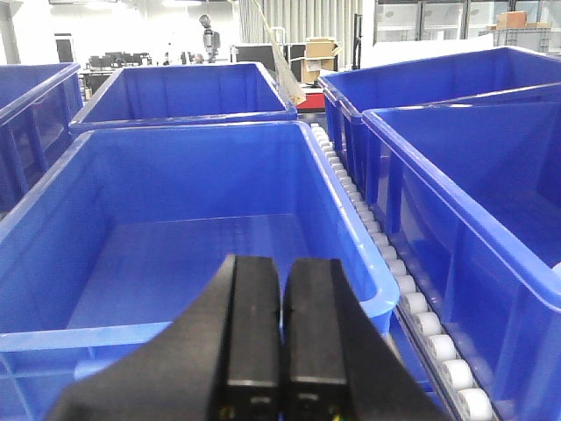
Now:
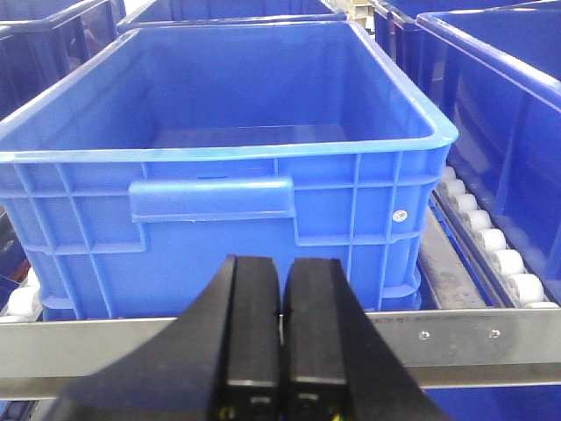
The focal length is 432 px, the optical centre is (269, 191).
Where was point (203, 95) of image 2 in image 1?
[159, 190]
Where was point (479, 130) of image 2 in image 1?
[424, 236]
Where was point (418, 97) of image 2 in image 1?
[363, 238]
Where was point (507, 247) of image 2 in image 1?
[456, 356]
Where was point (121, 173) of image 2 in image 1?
[66, 353]
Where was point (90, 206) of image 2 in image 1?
[34, 383]
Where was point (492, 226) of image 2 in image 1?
[442, 332]
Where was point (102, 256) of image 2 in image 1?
out of view
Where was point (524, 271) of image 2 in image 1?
[473, 384]
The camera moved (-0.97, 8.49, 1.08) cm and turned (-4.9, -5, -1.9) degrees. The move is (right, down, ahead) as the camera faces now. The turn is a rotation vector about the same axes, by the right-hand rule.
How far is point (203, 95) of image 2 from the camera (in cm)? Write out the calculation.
Match in image 1: (159, 190)
Lens distortion: small
Without the rotation = (159, 190) rotated by (4.9, 5, 1.9) degrees = (199, 150)
Parallax in y = 150 − 95 = 55 px
Pixels from centre = 150 − 191 = -41 px
Depth = (focal length × move down − pixels from centre × move ahead) / parallax = (432 × 8.49 − (-41) × 1.08) / 55 = (3667.68 − (-44.28)) / 55 = 3711.96 / 55 = 67.5 cm
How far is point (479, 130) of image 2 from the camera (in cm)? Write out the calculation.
Match in image 1: (424, 236)
Lens distortion: small
Without the rotation = (424, 236) rotated by (4.9, 5, 1.9) degrees = (466, 206)
Parallax in y = 206 − 130 = 76 px
Pixels from centre = 206 − 191 = 15 px
Depth = (focal length × move down − pixels from centre × move ahead) / parallax = (432 × 8.49 − 15 × 1.08) / 76 = (3667.68 − 16.2) / 76 = 3651.48 / 76 = 48.0 cm
